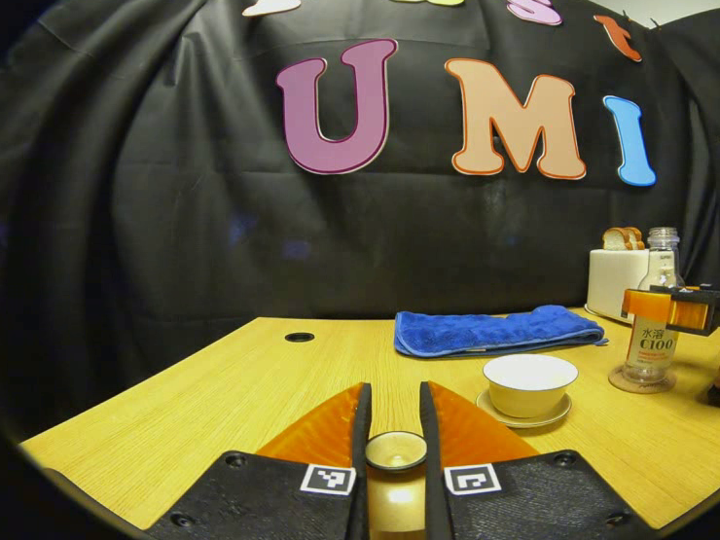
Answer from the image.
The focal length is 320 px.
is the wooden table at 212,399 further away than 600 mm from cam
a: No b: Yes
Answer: a: No
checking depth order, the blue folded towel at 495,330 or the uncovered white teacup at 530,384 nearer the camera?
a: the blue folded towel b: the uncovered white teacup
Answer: b: the uncovered white teacup
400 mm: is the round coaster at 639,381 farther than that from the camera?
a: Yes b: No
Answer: b: No
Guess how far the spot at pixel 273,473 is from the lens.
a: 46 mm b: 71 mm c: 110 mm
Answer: b: 71 mm
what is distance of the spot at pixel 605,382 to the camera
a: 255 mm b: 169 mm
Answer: a: 255 mm
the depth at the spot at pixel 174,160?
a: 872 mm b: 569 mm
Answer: b: 569 mm
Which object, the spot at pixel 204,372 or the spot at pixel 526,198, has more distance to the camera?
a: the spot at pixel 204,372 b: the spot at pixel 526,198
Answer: b: the spot at pixel 526,198
